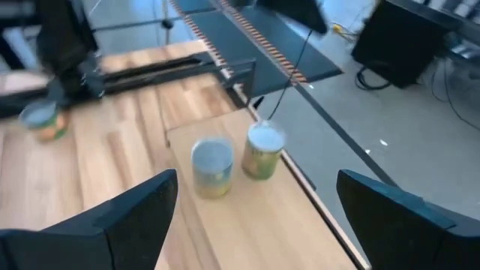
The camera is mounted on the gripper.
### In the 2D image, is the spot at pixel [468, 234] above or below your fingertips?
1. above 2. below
2. below

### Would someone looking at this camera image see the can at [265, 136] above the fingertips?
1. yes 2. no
1. yes

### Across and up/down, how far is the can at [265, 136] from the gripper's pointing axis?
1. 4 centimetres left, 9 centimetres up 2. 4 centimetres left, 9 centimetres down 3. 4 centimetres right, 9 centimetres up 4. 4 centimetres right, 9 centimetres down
4. 4 centimetres right, 9 centimetres down

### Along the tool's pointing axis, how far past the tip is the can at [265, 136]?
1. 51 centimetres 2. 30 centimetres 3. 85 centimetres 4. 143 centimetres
2. 30 centimetres

